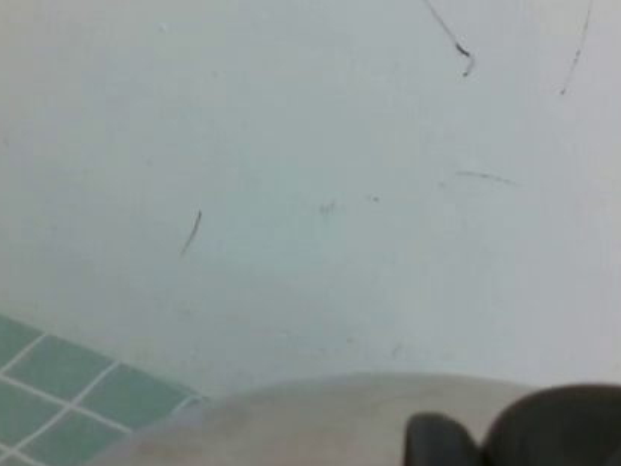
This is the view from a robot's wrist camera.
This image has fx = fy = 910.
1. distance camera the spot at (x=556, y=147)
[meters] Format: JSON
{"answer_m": 0.351}
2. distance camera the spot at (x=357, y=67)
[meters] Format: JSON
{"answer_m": 0.372}
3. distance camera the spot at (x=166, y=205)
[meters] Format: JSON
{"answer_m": 0.456}
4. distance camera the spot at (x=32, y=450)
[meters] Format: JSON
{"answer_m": 0.410}
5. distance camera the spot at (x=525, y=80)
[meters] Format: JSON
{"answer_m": 0.346}
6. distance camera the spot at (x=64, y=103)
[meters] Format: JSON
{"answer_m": 0.463}
